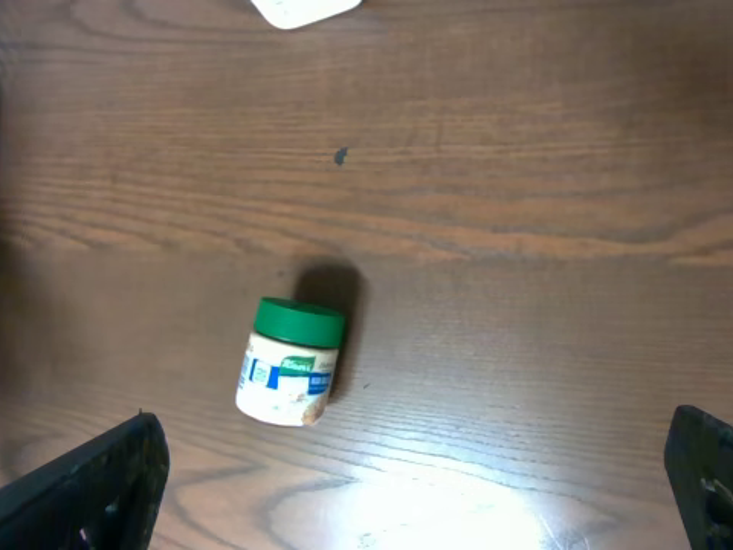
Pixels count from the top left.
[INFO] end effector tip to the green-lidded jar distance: 266 mm
